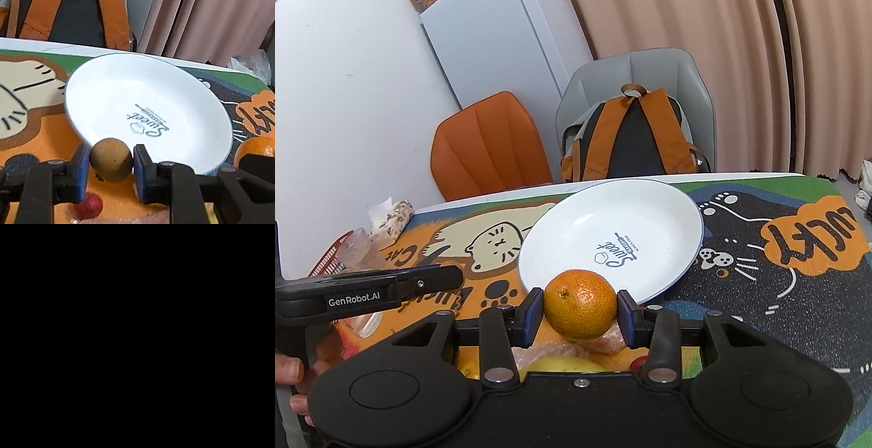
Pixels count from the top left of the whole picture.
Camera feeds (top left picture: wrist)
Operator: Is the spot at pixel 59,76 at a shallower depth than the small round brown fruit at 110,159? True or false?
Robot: False.
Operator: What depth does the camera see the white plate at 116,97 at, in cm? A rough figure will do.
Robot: About 36 cm.
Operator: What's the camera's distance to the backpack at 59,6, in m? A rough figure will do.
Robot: About 0.60 m.
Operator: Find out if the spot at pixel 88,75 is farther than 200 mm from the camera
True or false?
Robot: True.
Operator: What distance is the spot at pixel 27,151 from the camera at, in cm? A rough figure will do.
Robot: About 28 cm.
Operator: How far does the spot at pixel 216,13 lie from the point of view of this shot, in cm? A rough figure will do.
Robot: About 167 cm.
